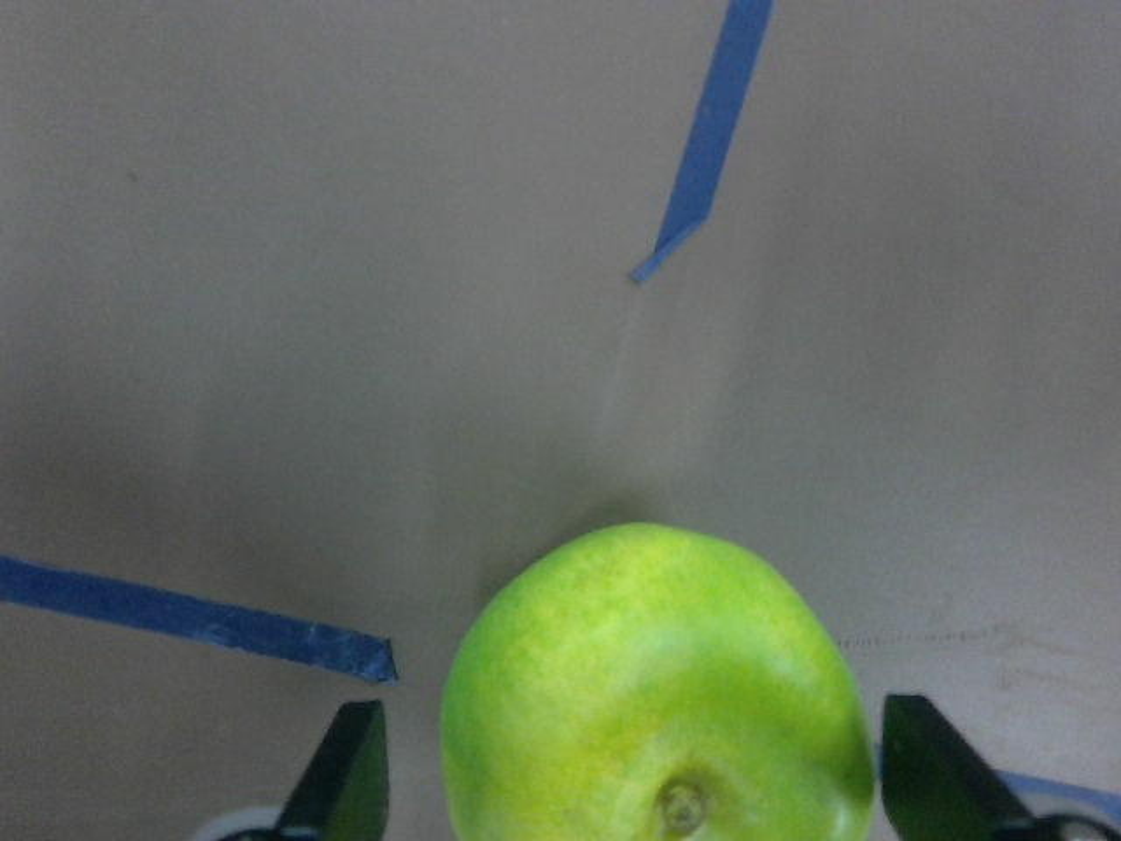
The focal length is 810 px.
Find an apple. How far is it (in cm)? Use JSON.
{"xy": [648, 691], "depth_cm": 13.5}
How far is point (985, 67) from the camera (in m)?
0.194
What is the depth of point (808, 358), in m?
0.196
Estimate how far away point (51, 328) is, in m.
0.169
